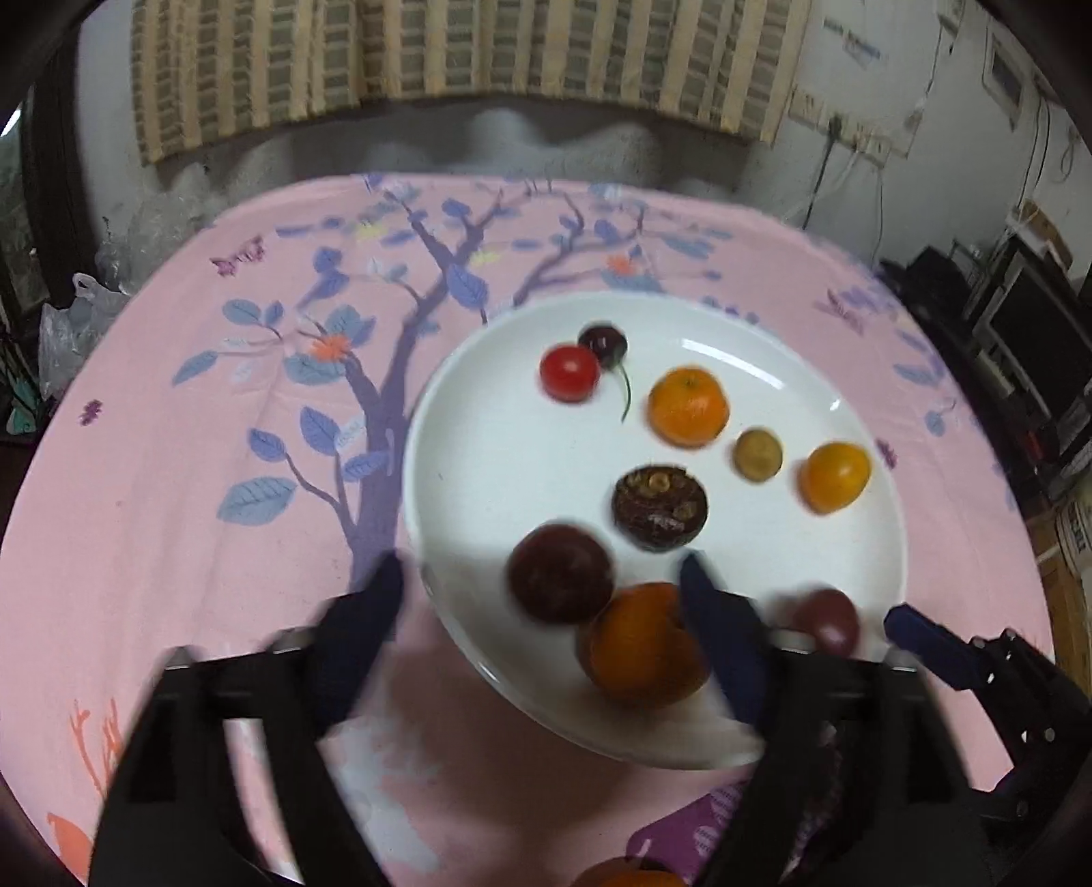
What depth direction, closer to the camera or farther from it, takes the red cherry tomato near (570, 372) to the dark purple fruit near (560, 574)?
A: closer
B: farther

A

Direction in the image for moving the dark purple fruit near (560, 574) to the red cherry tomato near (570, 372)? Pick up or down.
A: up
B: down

A

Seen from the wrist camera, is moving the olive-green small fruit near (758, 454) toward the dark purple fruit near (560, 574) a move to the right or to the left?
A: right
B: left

B

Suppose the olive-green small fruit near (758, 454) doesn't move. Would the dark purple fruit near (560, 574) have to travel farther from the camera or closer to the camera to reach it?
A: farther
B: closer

A

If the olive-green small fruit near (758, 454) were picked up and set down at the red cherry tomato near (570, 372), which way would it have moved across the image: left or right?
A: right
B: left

B

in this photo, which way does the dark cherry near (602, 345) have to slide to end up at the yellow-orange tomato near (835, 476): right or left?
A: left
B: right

B

